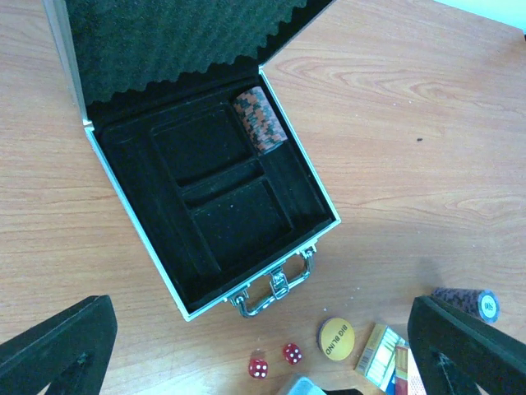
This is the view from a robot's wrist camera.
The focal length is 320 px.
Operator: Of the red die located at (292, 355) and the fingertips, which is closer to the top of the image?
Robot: the fingertips
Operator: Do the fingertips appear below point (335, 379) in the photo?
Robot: nope
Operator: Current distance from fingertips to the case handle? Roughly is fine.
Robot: 0.27 m
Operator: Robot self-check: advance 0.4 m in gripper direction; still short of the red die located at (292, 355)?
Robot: nope
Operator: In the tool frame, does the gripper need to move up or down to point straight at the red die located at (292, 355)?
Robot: down
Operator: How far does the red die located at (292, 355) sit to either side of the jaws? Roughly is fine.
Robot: 0.03 m right
